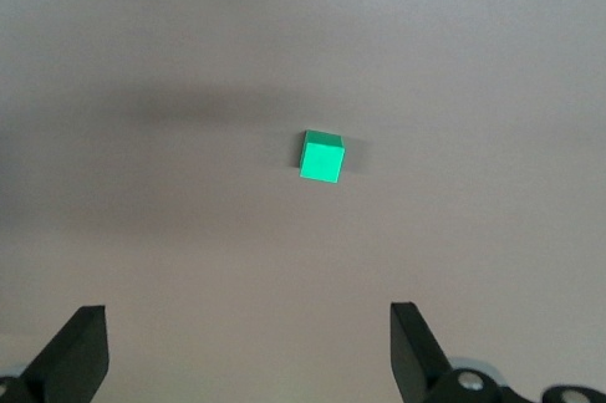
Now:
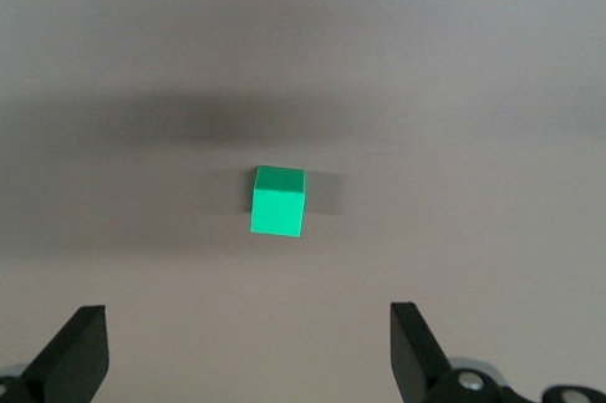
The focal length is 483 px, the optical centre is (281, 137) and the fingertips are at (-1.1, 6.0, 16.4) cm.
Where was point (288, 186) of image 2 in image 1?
[332, 143]
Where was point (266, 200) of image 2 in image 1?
[315, 152]
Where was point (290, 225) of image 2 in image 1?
[330, 172]
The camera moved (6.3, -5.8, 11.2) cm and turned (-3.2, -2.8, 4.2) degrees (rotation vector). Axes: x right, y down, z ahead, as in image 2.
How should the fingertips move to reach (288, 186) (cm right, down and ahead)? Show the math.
In image 1: (332, 143)
Lens distortion: small
Without the rotation = (332, 143) rotated by (3.2, 2.8, -4.2) degrees = (355, 111)
Parallax in y = 111 - 186 = -75 px
Pixels from centre = 111 - 137 = -26 px
Depth = (focal length * move down - pixels from centre * move ahead) / parallax = (483 * (-5.8) - (-26) * 11.2) / (-75) = (-2801.4 - (-291.2)) / (-75) = -2510.2 / (-75) = 33.5 cm
Right of the camera = (x - centre x) * depth / focal length = (288 - 281) * 33.5 / 483 = 0.5 cm
Down from the camera = (y - centre y) * depth / focal length = (186 - 137) * 33.5 / 483 = 3.4 cm
Offset = (right, down, depth) - fingertips = (0.5, 3.4, 33.5) - (-1.1, 6.0, 16.4) = (1.6, -2.6, 17.1) cm
If I closed now, would that point be between the fingertips? no
